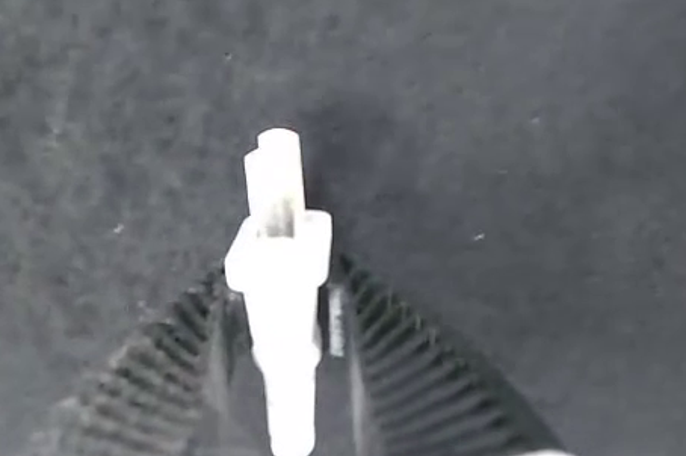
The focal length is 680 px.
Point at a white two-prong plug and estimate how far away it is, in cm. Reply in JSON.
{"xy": [283, 335], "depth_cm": 11.4}
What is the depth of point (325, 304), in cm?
11.9
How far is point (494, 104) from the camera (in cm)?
12.0
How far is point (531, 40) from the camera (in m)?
0.118
